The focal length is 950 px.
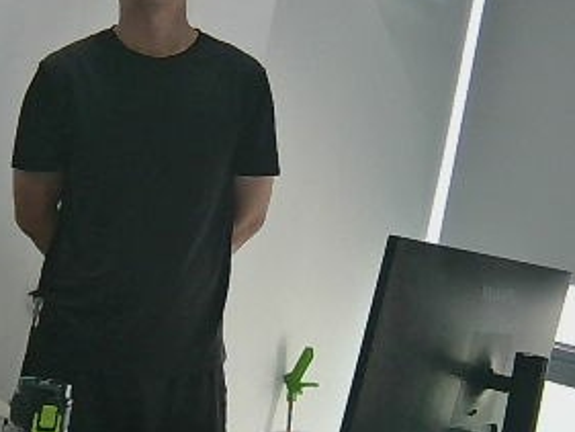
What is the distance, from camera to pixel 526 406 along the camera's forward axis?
3.950 ft

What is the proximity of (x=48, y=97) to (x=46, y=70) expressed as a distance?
51 mm

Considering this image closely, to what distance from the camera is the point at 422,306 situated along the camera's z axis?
43.73 inches

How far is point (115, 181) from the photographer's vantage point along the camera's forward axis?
1.658 m

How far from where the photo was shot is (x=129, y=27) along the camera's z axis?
165.6 cm

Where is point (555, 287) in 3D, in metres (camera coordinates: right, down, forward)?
(0.387, 0.105, 1.406)

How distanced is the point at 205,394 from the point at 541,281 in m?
0.753

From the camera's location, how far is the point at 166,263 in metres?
1.711

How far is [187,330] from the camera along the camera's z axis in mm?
1768

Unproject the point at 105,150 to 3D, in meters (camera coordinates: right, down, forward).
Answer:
(-0.317, -0.114, 1.647)

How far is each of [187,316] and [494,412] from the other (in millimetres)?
661

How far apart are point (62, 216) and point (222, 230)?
0.300 m

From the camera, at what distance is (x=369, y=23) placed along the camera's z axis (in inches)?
108.26

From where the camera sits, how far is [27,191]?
1.694 m

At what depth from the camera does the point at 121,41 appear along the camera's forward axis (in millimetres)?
1676

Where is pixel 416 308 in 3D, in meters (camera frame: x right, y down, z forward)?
(0.147, 0.106, 1.100)
